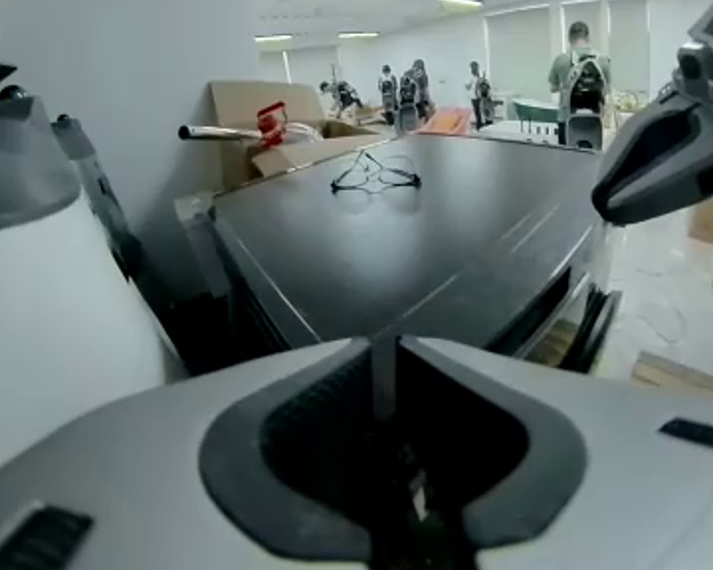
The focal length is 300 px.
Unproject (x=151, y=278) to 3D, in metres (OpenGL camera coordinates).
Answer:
(-0.737, -0.011, -0.996)

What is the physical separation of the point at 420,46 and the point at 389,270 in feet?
21.365

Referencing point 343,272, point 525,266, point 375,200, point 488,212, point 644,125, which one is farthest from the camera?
point 375,200

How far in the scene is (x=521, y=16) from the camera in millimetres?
3594

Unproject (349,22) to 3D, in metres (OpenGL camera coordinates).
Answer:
(-0.215, 4.645, -4.001)

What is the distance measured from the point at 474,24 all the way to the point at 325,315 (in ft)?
21.725

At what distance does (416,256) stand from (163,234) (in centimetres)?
143.7

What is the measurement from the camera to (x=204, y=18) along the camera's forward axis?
918 mm

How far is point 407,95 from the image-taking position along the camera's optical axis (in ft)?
11.158

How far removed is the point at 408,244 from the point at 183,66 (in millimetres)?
1403

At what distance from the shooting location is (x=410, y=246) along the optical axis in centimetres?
28.9

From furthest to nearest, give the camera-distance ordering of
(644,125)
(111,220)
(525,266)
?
(111,220), (525,266), (644,125)

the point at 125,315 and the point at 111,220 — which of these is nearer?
the point at 125,315

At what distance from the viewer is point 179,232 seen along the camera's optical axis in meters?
1.352

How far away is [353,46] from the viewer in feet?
15.327

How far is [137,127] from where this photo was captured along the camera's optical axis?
1011 mm

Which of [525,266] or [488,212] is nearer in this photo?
[525,266]

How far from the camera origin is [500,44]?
4141mm

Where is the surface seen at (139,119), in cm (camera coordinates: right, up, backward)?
(-95.7, 63.9, -100.0)

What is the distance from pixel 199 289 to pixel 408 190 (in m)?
1.474

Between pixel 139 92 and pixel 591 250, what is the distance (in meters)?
1.552

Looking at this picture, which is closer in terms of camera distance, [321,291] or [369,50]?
[321,291]

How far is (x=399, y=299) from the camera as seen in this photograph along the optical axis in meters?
0.230
